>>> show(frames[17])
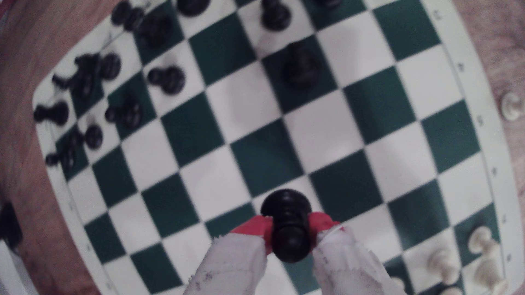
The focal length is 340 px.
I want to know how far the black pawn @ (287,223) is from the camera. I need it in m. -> 0.108
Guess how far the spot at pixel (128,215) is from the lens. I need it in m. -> 0.223
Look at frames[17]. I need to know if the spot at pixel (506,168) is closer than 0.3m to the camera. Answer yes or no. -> Yes
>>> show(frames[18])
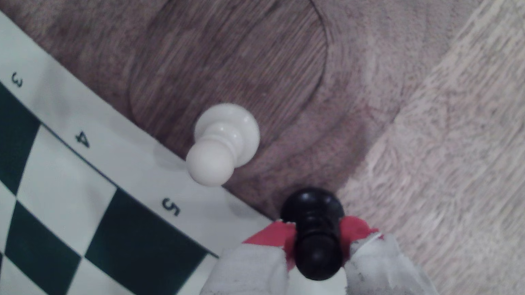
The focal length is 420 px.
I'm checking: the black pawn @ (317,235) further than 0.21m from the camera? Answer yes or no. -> No
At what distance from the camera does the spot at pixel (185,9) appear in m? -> 0.115
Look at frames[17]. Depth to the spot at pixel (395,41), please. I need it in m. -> 0.183
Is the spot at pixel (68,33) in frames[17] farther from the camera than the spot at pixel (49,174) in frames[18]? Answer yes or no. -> Yes
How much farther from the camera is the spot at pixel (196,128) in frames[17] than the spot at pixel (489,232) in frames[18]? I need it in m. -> 0.083
